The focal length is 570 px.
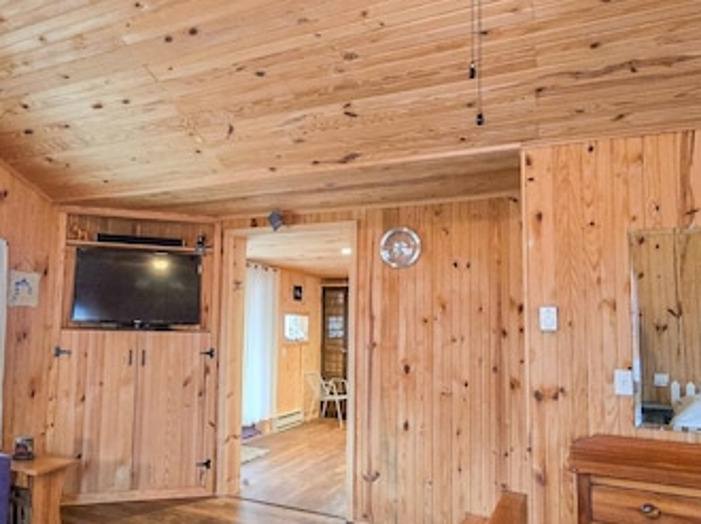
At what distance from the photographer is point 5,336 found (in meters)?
3.73

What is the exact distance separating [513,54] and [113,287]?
10.8 ft

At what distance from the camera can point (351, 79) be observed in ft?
9.09

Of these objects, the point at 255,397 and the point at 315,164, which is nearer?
the point at 315,164

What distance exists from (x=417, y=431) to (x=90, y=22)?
3211 mm

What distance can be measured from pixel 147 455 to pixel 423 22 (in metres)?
3.72

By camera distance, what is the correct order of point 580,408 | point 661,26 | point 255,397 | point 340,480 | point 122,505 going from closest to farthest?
point 661,26 → point 580,408 → point 122,505 → point 340,480 → point 255,397

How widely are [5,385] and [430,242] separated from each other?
3214mm

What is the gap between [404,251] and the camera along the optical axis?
4.20 m

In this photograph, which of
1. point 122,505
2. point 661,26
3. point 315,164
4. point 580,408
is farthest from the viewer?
point 122,505

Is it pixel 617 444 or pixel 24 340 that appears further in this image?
pixel 24 340

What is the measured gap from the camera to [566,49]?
2461 millimetres

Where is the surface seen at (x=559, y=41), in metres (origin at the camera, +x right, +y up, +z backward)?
(0.82, 0.88, -2.43)

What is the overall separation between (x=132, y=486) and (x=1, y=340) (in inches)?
61.5

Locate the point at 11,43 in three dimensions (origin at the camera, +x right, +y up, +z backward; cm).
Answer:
(-177, 113, -280)

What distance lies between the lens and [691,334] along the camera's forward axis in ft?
8.85

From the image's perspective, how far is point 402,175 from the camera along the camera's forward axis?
3.53 metres

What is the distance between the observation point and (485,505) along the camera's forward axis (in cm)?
382

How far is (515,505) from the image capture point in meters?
3.46

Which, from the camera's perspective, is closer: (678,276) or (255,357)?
(678,276)

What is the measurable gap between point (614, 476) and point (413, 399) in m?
1.91

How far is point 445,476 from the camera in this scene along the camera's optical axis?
12.9ft

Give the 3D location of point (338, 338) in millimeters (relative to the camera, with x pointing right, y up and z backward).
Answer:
(-245, -1239, -9034)
